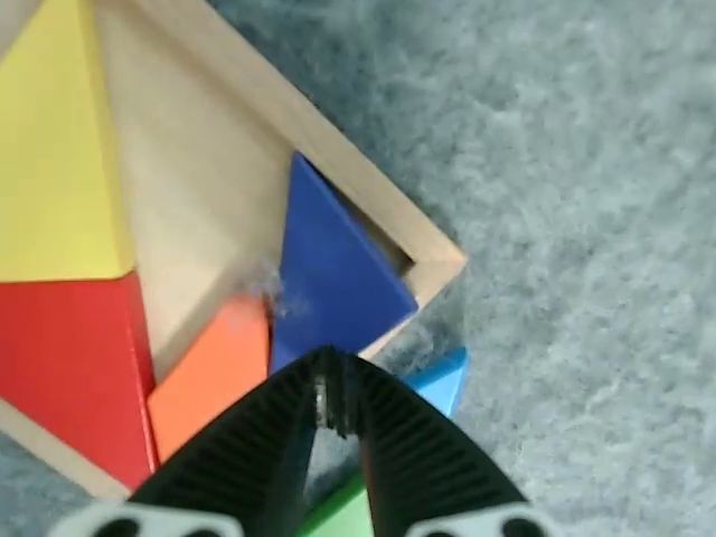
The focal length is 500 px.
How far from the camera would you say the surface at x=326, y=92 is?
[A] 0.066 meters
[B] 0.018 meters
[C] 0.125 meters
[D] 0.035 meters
[C]
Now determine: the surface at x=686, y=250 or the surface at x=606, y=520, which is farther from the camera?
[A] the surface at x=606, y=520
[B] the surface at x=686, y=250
[A]
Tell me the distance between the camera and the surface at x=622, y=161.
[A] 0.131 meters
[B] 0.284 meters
[A]
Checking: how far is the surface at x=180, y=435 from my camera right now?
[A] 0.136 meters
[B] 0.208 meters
[A]
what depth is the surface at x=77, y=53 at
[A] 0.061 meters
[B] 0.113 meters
[B]
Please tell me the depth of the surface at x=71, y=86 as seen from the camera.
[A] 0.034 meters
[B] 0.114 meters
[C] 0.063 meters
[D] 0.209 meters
[B]
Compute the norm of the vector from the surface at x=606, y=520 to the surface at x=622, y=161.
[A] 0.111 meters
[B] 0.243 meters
[A]
